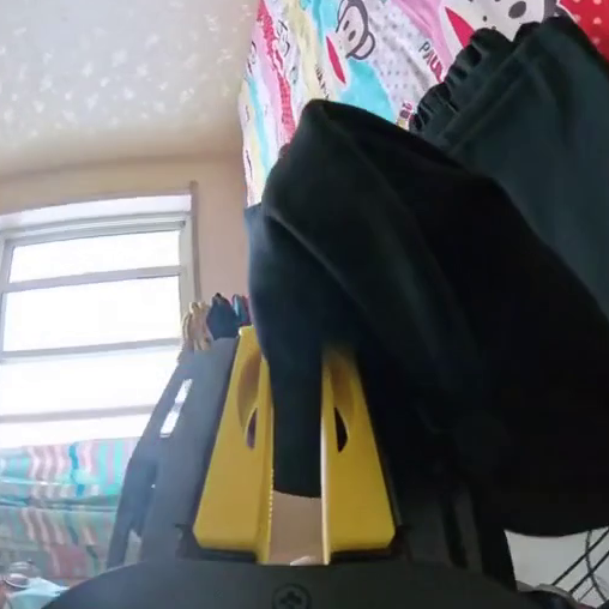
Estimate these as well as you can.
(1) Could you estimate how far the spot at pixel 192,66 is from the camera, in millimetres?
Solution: 1581 millimetres
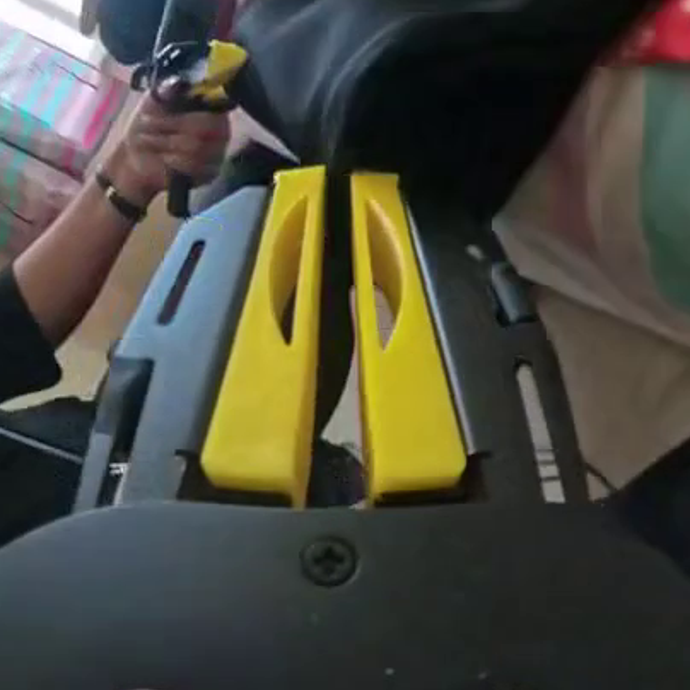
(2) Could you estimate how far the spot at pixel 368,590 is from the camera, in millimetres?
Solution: 53 millimetres
